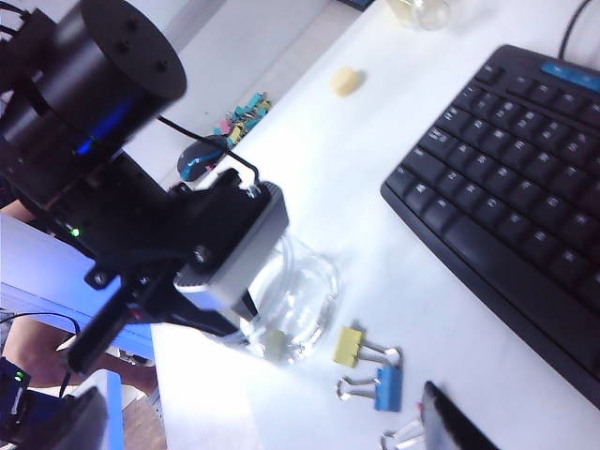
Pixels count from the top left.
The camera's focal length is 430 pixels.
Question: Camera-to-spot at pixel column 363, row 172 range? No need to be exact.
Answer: Approximately 391 mm

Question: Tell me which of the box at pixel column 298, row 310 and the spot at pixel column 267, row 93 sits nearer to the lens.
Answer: The box at pixel column 298, row 310

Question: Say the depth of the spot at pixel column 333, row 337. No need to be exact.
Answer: Approximately 324 mm

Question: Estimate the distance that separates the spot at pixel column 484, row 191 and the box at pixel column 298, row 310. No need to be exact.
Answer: Approximately 174 mm

